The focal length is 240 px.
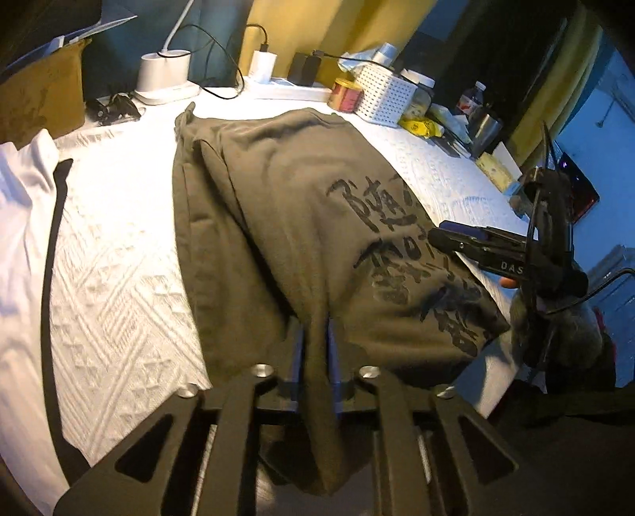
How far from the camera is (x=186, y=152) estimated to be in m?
0.186

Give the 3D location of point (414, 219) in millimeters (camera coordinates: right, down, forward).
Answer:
(105, -46, 241)

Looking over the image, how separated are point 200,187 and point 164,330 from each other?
4.44 inches

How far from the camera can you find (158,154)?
0.191 meters

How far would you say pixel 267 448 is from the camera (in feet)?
0.287

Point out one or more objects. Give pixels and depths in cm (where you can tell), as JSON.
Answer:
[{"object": "olive-green shirt", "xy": [302, 206], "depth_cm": 17.7}, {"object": "white garment", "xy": [24, 206]}]

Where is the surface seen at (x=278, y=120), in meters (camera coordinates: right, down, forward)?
(-0.042, -0.162, 0.244)

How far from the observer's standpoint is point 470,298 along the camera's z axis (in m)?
0.180

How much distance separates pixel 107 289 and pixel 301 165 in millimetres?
191

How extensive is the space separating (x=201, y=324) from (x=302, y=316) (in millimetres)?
57

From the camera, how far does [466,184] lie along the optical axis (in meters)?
0.417

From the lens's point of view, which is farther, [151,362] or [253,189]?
[253,189]

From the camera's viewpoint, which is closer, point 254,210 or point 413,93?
point 254,210

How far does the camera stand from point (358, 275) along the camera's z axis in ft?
0.539

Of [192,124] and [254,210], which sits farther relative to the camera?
[192,124]

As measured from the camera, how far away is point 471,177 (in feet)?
1.494

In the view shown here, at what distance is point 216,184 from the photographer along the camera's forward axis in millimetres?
171

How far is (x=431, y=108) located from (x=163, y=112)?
57.2 cm
